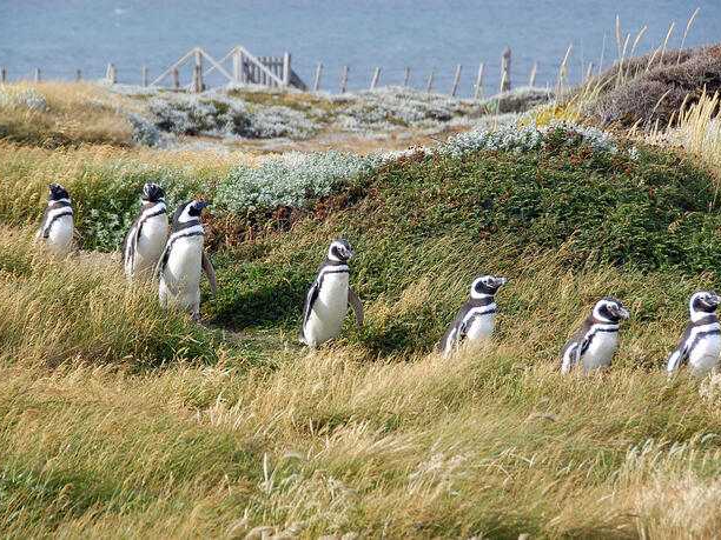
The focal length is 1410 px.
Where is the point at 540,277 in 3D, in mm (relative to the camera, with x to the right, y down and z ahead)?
(1812, 71, 14237)

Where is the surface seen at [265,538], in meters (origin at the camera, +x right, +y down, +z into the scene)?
(-0.35, 0.99, 5.18)

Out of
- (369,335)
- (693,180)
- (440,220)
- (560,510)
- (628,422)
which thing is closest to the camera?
(560,510)

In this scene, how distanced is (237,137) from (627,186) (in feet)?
89.7

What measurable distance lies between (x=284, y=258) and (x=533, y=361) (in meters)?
4.47

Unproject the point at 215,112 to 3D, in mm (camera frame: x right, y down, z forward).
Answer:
(-4917, -5335, 47679)

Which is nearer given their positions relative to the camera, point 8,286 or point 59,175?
point 8,286

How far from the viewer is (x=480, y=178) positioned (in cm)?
1671

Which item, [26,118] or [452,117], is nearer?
[26,118]

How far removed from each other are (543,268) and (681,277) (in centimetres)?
155

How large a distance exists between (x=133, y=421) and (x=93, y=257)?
325 inches

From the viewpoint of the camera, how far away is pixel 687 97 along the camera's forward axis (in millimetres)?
23759

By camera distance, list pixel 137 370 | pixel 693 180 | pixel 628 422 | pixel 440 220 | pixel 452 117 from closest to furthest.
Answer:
1. pixel 628 422
2. pixel 137 370
3. pixel 440 220
4. pixel 693 180
5. pixel 452 117

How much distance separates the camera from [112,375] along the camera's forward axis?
9.61m

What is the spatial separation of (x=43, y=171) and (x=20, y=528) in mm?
13372

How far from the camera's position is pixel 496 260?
1478cm

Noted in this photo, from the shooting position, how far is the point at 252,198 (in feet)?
56.4

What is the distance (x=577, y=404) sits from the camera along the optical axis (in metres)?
8.74

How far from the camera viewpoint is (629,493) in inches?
252

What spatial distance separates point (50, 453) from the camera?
21.9ft

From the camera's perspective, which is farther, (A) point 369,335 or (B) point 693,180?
(B) point 693,180

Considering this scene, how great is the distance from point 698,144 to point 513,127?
295 cm

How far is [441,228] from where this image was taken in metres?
15.6
